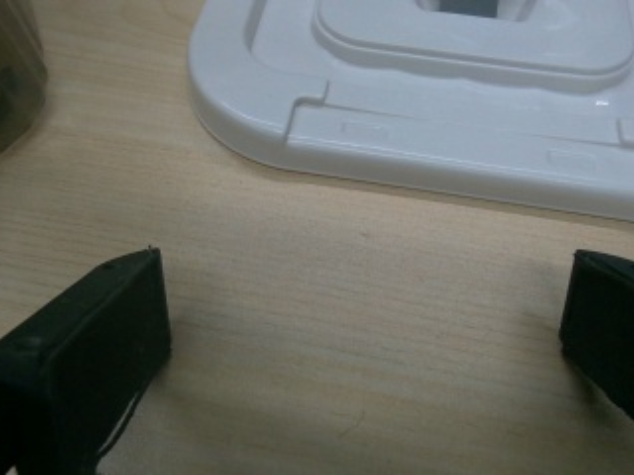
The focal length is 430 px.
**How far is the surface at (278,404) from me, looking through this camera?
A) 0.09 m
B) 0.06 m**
A) 0.09 m

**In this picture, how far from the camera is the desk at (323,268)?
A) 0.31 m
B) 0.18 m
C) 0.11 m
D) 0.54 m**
C) 0.11 m

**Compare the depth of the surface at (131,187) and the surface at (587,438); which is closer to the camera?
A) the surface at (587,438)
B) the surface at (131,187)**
A) the surface at (587,438)

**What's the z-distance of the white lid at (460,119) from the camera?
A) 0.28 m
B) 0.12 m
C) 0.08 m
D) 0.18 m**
B) 0.12 m

